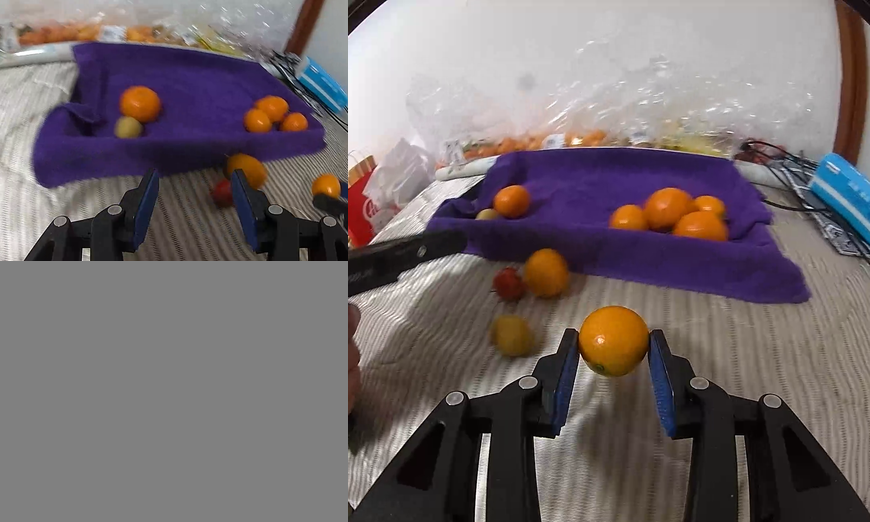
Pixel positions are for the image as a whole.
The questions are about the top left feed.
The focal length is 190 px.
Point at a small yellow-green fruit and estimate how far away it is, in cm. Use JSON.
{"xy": [128, 127], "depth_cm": 16.3}
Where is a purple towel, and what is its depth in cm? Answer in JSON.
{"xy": [198, 93], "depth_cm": 27.6}
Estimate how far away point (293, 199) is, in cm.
18.2
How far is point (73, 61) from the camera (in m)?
0.26
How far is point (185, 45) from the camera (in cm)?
35.5
